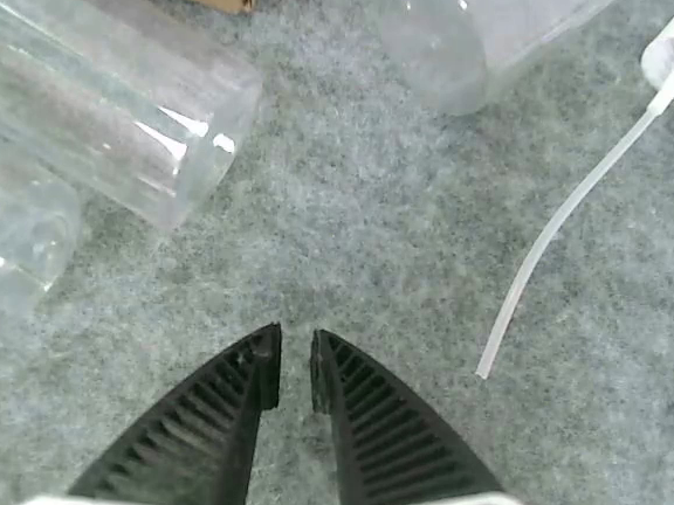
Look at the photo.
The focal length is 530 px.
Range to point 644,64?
0.164 m
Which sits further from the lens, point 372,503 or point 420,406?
Point 420,406
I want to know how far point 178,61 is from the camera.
0.147 m
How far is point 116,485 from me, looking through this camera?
0.079 m
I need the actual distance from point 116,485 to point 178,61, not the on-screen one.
0.112 m
